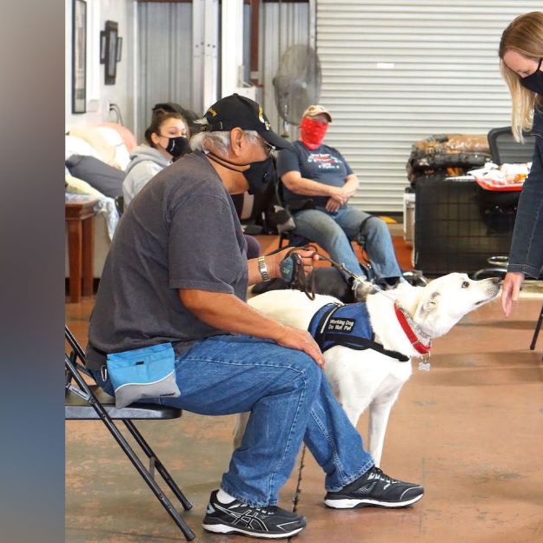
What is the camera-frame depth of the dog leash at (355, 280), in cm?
344.3
